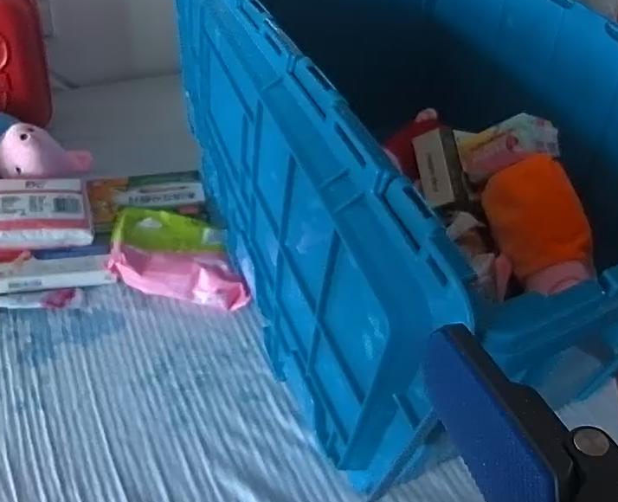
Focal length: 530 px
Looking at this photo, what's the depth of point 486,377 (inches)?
around 3.9 in
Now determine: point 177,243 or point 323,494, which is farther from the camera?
point 177,243
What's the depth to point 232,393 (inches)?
around 18.4 in
